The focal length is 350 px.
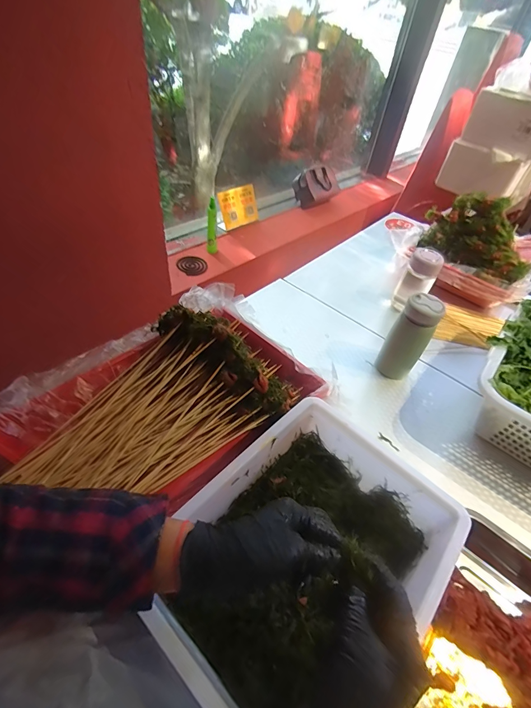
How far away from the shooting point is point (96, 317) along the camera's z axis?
79.2 centimetres

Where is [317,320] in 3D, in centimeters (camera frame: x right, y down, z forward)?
(11.2, -7.1, 74.3)

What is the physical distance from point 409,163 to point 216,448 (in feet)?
7.66

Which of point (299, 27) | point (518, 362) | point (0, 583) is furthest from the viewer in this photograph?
point (299, 27)

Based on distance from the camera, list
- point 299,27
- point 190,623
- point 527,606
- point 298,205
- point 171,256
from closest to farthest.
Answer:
point 190,623 < point 527,606 < point 171,256 < point 298,205 < point 299,27

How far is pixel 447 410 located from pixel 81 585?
584 mm

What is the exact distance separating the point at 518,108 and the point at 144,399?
159.4 cm

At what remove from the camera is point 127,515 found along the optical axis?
280 mm

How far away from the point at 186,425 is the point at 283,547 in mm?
227

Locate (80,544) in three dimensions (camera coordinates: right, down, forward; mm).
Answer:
(-137, 141, 258)

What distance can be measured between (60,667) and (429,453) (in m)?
0.52

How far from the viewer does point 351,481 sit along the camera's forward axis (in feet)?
1.57

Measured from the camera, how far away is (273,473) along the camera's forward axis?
1.545 feet

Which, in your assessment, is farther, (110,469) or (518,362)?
(518,362)

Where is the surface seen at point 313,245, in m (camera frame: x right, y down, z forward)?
(0.217, -0.488, 1.562)

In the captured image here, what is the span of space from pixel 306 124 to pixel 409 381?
237.6 cm

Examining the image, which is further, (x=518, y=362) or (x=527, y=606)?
(x=518, y=362)

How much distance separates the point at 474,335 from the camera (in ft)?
2.45

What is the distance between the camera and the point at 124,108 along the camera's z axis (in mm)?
649

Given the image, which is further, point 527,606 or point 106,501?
point 527,606

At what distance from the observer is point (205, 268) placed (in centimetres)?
128.0

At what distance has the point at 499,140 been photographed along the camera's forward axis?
131.4 centimetres

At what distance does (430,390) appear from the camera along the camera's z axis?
64.0 centimetres
